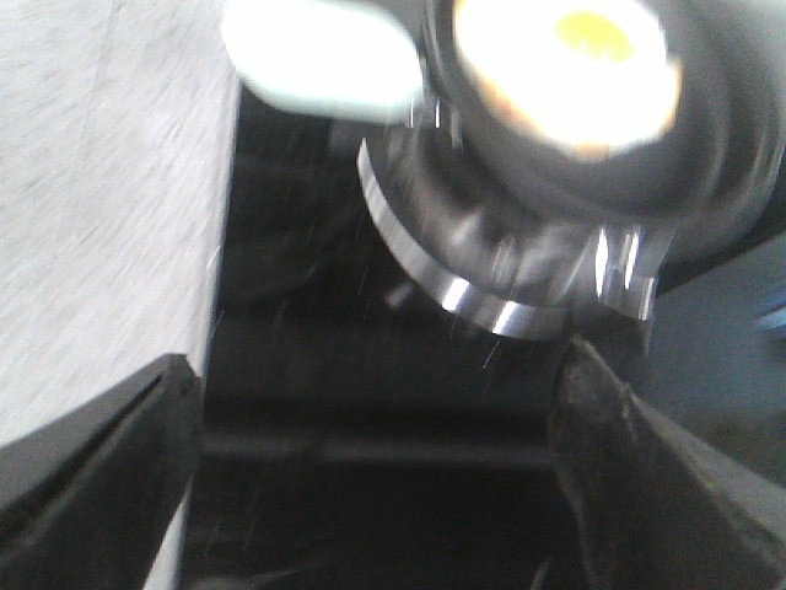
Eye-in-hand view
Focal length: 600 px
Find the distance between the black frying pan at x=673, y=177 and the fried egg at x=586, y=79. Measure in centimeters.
6.2 cm.
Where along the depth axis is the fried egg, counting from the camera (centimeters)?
27.6 cm.
